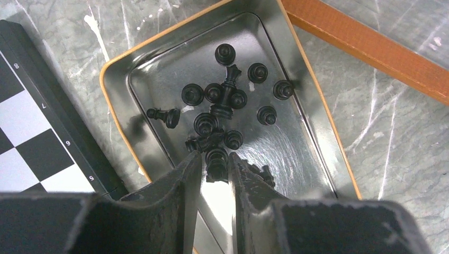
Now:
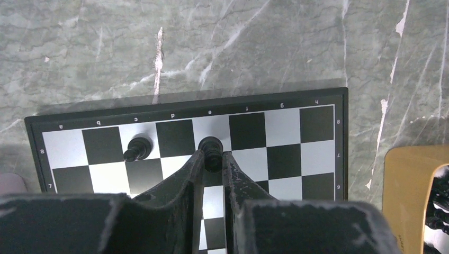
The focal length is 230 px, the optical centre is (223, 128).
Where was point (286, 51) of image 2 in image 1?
out of view
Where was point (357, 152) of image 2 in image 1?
[92, 92]
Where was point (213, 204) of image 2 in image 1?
out of view
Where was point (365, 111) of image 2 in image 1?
[72, 40]
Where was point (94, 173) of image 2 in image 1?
out of view
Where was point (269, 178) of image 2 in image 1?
out of view
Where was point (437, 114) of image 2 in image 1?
[165, 5]
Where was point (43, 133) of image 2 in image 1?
out of view
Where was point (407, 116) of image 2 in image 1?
[129, 23]
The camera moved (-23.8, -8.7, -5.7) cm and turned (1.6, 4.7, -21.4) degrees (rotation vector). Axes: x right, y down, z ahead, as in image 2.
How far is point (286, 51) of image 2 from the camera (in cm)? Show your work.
Match in image 1: out of view, so can't triangulate
Estimated depth ≈ 21.1 cm
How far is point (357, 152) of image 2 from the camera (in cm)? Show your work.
Match in image 1: (92, 92)
Lens distortion: small
Corrected for the turn = (92, 92) rotated by (-1.6, -4.7, 21.4) degrees = (90, 46)
Disparity in x = 90 - 357 = -267 px
Pixels from centre = 90 - 223 = -133 px
Depth = (focal length * move right - pixels from centre * move ahead) / disparity = (230 * (-23.8) - (-133) * (-5.7)) / (-267) = (-5474 - 758.1) / (-267) = -6232.1 / (-267) = 23.3 cm
